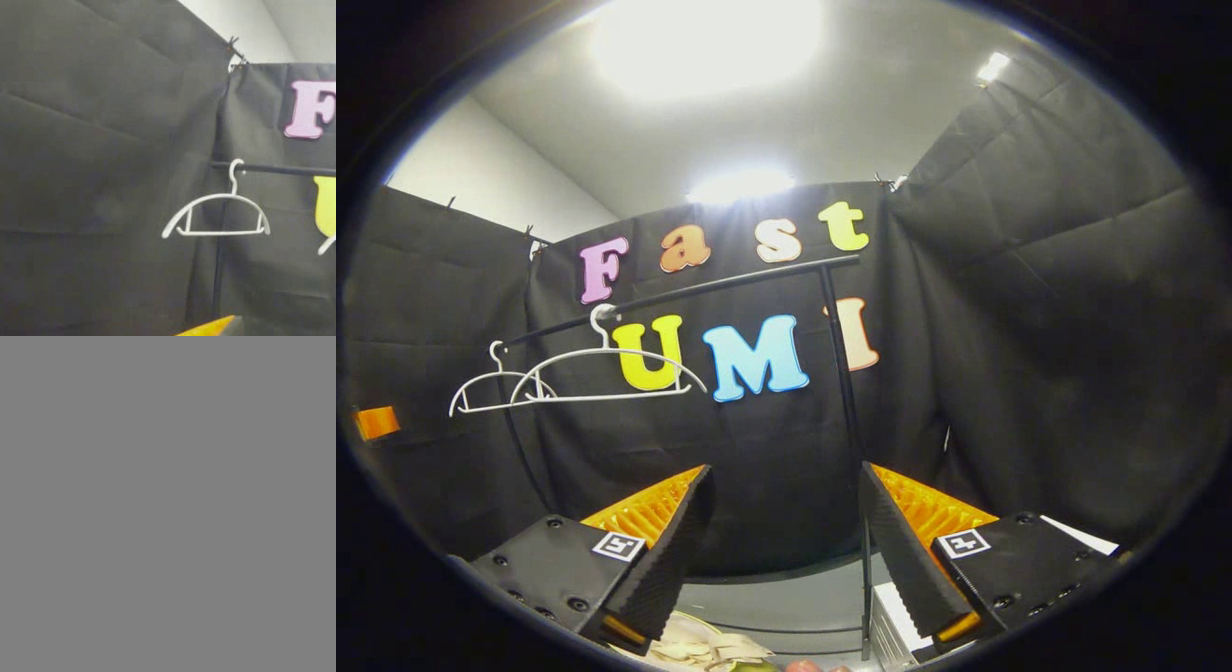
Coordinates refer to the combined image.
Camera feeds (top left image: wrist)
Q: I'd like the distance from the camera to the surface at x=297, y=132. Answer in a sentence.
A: The picture puts the surface at x=297, y=132 at a depth of 1.28 metres.
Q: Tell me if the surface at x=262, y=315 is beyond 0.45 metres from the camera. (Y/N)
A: Y
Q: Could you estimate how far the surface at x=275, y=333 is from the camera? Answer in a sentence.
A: The camera sees the surface at x=275, y=333 at a depth of 1.00 metres.
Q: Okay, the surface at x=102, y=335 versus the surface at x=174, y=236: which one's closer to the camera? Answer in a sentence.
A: Between the surface at x=102, y=335 and the surface at x=174, y=236, the one that comes first in depth is the surface at x=102, y=335.
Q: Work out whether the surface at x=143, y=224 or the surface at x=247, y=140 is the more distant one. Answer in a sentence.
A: Between the surface at x=247, y=140 and the surface at x=143, y=224, the one that lies farther from the camera is the surface at x=247, y=140.
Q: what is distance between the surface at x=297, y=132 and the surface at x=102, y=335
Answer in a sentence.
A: The distance separating the surface at x=297, y=132 and the surface at x=102, y=335 is roughly 1.32 metres.
